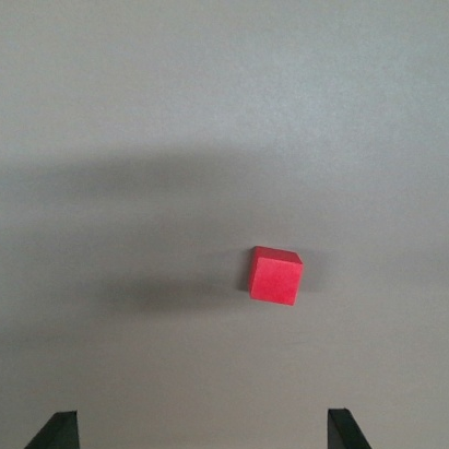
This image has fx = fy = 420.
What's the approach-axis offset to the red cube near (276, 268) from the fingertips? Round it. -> approximately 17 centimeters
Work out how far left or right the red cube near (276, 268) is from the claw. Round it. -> right 5 centimeters
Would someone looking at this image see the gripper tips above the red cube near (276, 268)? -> no
